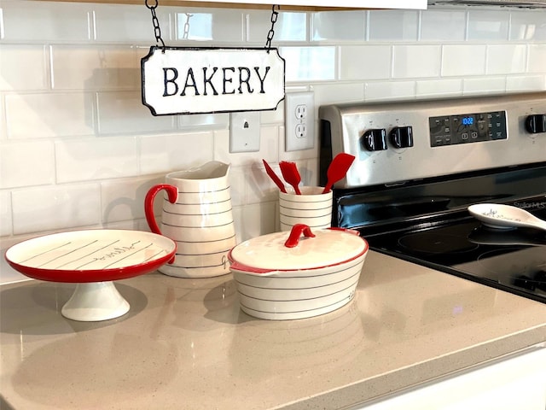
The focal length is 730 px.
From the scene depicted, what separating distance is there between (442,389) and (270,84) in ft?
2.21

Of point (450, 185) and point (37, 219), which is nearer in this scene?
point (37, 219)

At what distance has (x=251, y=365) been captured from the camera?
954mm

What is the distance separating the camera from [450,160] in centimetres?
172

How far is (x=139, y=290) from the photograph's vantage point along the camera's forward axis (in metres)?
1.25

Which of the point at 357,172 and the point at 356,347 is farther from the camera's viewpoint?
the point at 357,172

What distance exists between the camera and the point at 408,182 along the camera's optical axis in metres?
1.68

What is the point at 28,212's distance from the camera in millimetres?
1265

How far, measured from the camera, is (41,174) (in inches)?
49.8

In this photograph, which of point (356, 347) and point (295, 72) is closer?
point (356, 347)

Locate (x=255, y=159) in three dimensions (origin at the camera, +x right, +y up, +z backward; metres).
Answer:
(-0.04, 0.09, -1.52)

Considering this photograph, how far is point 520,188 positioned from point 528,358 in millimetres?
901

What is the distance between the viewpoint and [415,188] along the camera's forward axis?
1.69m

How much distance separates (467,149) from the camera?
175 centimetres

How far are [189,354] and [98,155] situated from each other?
48cm

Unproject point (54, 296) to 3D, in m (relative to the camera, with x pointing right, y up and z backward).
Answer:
(-0.37, -0.15, -1.23)

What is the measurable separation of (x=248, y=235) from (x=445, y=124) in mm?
544

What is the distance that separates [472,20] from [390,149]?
0.48 metres

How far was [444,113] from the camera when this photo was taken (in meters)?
1.70

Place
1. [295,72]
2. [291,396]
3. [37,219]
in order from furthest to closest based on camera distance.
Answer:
[295,72] → [37,219] → [291,396]

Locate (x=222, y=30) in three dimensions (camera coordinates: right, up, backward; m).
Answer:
(-0.10, 0.34, -1.42)

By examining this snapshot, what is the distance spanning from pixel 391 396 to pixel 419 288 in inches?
12.1

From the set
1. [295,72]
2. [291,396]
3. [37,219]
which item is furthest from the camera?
[295,72]
